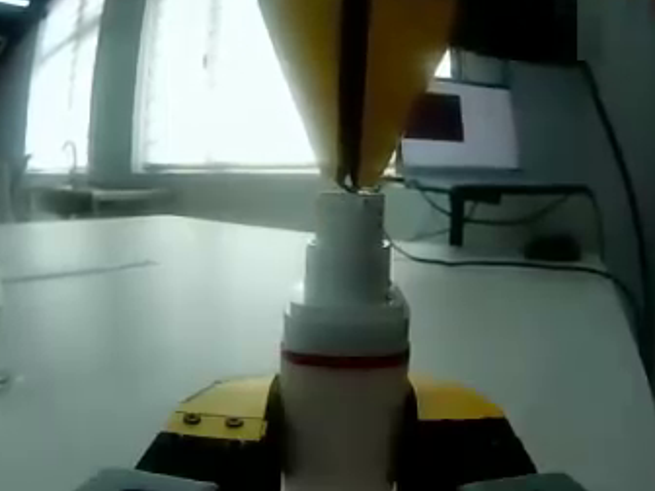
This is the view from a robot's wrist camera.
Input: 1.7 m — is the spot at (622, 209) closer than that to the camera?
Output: yes
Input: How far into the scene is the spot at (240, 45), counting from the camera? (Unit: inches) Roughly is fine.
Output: 65 in
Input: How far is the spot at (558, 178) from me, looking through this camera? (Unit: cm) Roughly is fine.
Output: 96 cm
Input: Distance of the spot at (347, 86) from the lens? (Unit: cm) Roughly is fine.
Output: 9 cm
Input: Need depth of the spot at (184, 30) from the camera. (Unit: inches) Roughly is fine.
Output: 74 in
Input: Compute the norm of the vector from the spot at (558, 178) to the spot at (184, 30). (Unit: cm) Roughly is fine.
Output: 190 cm
